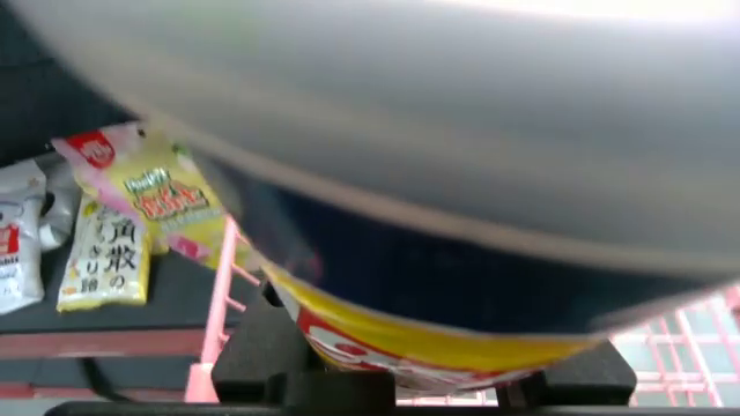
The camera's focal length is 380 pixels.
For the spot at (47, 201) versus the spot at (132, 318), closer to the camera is the spot at (132, 318).
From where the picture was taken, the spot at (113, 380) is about 86 centimetres away.
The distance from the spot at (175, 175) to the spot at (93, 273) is 25 centimetres.
